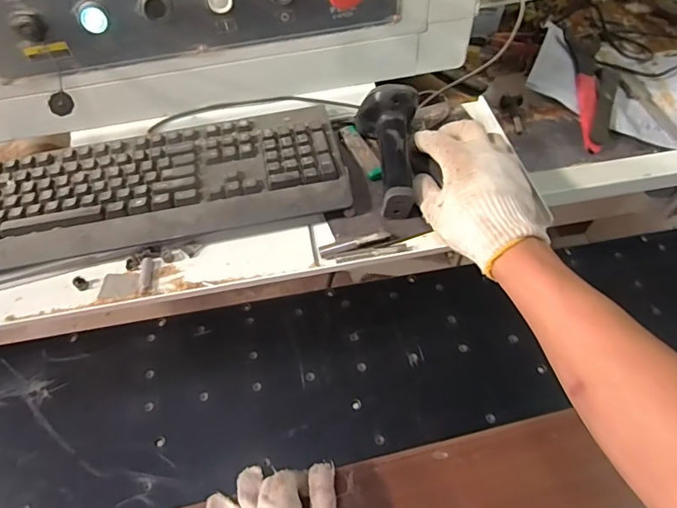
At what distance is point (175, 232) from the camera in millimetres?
487

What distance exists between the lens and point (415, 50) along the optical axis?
59.2 centimetres

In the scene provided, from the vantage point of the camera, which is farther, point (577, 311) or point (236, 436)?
point (236, 436)

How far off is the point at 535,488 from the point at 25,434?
0.62m

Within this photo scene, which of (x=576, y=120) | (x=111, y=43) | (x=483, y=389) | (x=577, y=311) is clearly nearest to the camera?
(x=577, y=311)

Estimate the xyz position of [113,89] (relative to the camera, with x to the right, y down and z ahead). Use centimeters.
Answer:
(-26.4, -19.2, 55.7)

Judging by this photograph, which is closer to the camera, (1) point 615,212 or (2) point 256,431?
(2) point 256,431

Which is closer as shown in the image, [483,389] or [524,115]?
[483,389]

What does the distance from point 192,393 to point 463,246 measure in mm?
405

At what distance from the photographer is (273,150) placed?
54.5 centimetres

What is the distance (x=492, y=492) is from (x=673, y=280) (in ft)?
1.39

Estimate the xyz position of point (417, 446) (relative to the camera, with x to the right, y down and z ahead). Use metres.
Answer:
(0.095, 0.232, 0.591)

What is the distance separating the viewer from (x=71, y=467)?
57.9 centimetres

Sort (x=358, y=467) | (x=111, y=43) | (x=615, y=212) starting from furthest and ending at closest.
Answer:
(x=615, y=212), (x=358, y=467), (x=111, y=43)

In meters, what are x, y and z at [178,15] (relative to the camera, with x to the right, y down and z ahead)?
(-0.168, -0.250, 0.501)

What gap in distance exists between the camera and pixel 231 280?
48.2 centimetres

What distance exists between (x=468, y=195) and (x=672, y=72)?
56.6cm

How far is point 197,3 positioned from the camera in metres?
0.50

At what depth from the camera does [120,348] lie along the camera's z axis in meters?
0.67

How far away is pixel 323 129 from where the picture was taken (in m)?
0.56

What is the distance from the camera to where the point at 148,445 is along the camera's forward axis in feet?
1.96

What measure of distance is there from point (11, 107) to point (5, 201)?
0.12m

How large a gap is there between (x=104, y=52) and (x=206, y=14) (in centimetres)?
12.0
